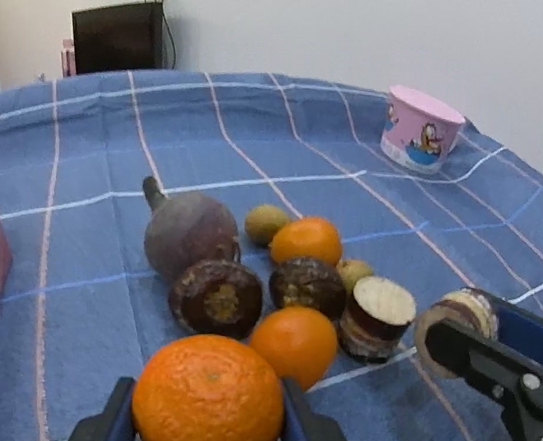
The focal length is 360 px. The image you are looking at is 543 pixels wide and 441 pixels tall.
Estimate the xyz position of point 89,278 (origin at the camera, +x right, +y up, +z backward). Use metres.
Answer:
(-0.099, -0.029, -0.177)

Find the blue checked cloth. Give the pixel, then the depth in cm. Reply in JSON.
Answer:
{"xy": [111, 141], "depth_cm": 33.7}

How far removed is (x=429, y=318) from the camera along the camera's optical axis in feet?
0.433

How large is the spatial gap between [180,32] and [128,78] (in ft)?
4.461

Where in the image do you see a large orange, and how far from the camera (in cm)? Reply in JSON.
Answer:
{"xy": [208, 414], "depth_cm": 8.0}

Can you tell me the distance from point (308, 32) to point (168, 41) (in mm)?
717

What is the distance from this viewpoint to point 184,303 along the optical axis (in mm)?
145

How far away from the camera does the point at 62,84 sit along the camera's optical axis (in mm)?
345

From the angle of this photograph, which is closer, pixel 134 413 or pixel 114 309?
pixel 134 413

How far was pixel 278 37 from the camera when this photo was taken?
1.234 metres

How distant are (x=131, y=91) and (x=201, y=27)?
128.0 cm

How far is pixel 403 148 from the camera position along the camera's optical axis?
1.376 feet

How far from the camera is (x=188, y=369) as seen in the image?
3.56 inches

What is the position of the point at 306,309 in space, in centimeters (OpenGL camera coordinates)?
(1.5, -3.7, -14.8)

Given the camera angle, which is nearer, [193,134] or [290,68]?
[193,134]

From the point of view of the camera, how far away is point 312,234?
0.199m

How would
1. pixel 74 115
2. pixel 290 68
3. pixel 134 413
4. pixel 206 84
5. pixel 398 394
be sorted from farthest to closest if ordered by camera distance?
pixel 290 68, pixel 206 84, pixel 74 115, pixel 398 394, pixel 134 413

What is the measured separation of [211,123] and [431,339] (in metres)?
0.331

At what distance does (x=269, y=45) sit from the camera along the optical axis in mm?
1273
